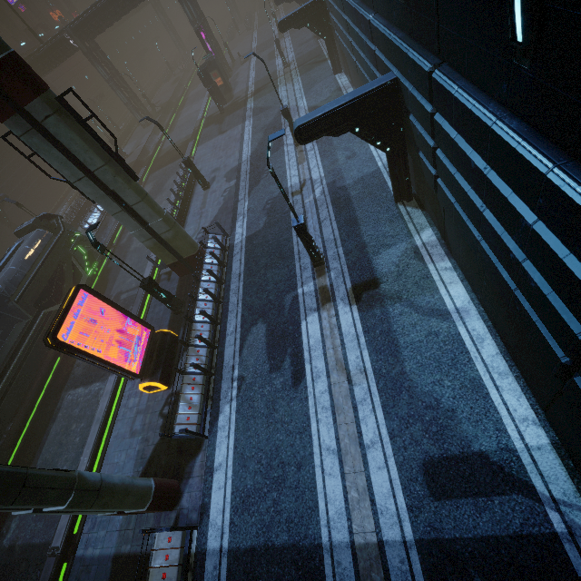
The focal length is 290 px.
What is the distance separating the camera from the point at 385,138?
10.5 metres

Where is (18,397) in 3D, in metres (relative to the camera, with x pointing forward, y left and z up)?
(15.30, 14.32, -5.62)

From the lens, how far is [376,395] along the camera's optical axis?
8.77 m

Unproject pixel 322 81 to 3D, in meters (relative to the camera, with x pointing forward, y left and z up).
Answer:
(24.50, -2.72, 17.65)

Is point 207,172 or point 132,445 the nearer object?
point 132,445

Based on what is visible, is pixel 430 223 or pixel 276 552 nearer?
pixel 276 552

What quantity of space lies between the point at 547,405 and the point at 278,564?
7673 millimetres

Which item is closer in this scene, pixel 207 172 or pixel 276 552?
pixel 276 552

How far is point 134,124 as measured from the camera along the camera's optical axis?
47062 mm

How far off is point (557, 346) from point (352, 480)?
5788 millimetres

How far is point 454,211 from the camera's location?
25.9 feet

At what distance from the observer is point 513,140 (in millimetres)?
4383

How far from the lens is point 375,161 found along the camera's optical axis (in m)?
15.3

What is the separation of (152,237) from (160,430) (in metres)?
8.75

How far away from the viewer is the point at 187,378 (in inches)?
447

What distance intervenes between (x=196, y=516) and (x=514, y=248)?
11.1m

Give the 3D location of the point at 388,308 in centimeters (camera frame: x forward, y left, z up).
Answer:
(1023, -344, -62)

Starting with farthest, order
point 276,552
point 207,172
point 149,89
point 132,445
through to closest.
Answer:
point 149,89 → point 207,172 → point 132,445 → point 276,552

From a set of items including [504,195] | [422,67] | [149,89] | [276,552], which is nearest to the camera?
[504,195]

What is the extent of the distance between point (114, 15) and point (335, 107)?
40.7 m

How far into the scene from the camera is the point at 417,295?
10.0 m

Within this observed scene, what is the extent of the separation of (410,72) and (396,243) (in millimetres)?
5661

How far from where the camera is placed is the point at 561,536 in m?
5.84
